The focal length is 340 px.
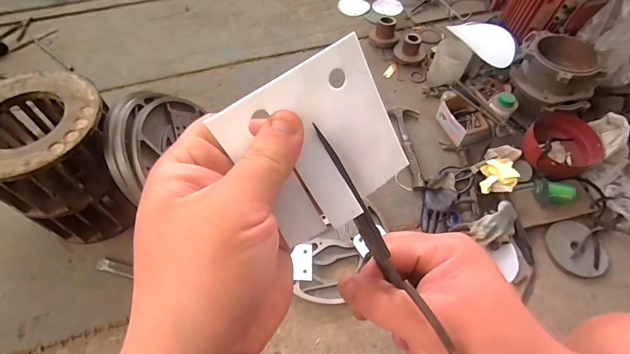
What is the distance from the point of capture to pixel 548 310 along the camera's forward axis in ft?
2.929

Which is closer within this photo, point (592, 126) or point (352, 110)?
point (352, 110)

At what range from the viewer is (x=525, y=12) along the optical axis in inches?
53.14

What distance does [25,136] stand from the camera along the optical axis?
0.823m

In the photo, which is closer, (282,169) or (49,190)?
(282,169)

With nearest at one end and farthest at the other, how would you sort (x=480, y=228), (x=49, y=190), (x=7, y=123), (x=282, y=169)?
(x=282, y=169) < (x=49, y=190) < (x=7, y=123) < (x=480, y=228)

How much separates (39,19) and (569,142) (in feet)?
7.107

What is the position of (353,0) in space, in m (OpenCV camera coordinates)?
(0.183, -0.834, 1.627)

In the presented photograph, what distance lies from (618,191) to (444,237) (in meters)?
1.187

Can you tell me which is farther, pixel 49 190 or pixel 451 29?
pixel 451 29

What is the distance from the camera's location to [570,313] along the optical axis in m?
0.883

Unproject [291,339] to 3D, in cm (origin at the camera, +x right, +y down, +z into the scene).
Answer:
(-5.6, 38.2, 80.8)

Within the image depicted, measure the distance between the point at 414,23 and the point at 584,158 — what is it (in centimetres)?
88.7

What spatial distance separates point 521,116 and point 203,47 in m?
1.211

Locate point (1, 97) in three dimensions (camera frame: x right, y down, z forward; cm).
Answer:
(-68.2, -17.2, 74.9)

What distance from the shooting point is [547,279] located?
934 millimetres

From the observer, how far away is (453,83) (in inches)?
50.27

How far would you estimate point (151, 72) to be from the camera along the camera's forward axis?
133.8 centimetres

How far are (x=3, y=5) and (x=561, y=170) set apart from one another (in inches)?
93.27

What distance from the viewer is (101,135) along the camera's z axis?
29.38 inches

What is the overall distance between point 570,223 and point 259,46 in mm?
1225

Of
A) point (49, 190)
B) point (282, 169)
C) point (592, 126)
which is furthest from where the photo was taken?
point (592, 126)

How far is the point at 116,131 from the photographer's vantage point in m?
0.767
